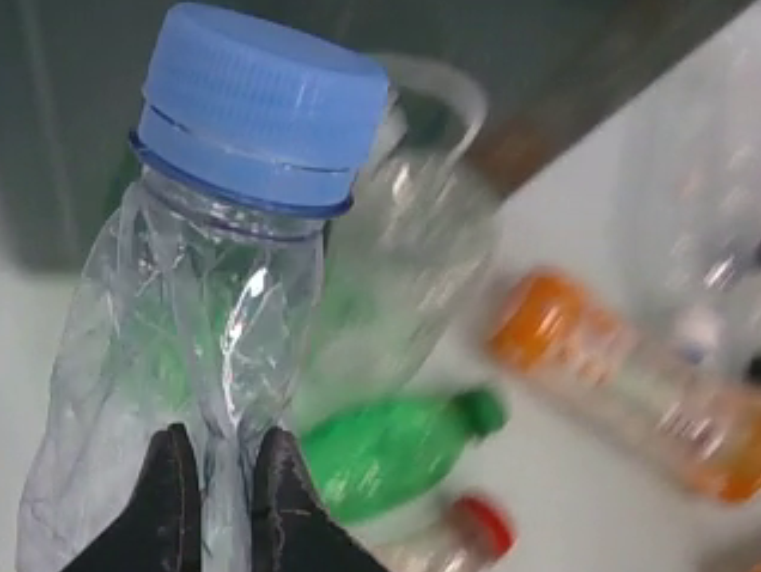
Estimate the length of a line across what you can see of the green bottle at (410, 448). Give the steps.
True span ~ 5.6 cm
Edge pixels: (386, 400), (430, 488)
Apparent span = sqrt((430 - 386)**2 + (488 - 400)**2) = 98 px
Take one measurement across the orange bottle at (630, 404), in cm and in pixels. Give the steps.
True span ~ 6.0 cm
Edge pixels: (610, 437), (666, 348)
Apparent span = sqrt((666 - 610)**2 + (437 - 348)**2) = 105 px
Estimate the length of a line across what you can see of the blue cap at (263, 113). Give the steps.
True span ~ 3.4 cm
Edge pixels: (148, 75), (368, 149)
Apparent span = sqrt((368 - 148)**2 + (149 - 75)**2) = 232 px
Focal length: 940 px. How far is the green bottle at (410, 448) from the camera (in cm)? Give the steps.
Depth = focal length * true span / apparent span = 940 * 5.6 / 98 = 53.7 cm
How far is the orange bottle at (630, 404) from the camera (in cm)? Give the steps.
Depth = focal length * true span / apparent span = 940 * 6.0 / 105 = 53.7 cm
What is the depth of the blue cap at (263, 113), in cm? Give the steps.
Depth = focal length * true span / apparent span = 940 * 3.4 / 232 = 13.8 cm
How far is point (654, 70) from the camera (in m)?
0.35
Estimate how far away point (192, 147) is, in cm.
13.3
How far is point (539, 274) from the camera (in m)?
0.54
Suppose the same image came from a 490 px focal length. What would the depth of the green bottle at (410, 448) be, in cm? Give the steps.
Depth = focal length * true span / apparent span = 490 * 5.6 / 98 = 28.0 cm
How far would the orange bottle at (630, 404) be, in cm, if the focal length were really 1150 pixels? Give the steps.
Depth = focal length * true span / apparent span = 1150 * 6.0 / 105 = 65.7 cm
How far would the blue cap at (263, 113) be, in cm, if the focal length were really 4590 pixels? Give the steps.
Depth = focal length * true span / apparent span = 4590 * 3.4 / 232 = 67.3 cm
